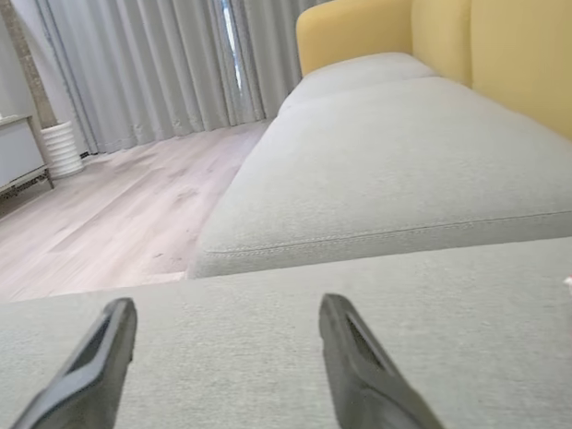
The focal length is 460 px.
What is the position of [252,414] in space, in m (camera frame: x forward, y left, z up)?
(0.235, 0.018, -0.108)

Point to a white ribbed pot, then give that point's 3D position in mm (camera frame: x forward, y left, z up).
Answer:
[62, 148], at (3139, 1592, 476)

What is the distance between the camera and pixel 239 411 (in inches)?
9.40

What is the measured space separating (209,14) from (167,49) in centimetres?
41.7

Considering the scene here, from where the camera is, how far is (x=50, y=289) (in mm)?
1399

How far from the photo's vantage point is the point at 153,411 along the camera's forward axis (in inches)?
9.70

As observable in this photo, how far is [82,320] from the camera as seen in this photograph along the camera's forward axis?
0.385m

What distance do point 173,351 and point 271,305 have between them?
0.274 feet

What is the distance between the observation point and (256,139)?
2.964 meters

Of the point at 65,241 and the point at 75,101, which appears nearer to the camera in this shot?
the point at 65,241

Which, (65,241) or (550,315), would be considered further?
(65,241)

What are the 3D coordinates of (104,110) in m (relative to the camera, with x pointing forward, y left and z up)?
(3.793, 1.526, 0.882)

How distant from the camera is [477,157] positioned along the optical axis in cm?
65.7

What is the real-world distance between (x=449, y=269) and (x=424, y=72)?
1.438m

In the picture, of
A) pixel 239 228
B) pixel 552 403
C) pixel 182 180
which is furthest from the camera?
pixel 182 180

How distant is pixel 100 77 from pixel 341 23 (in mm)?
2098

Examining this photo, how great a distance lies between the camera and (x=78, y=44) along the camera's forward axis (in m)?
3.641

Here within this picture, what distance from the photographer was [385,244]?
555 mm
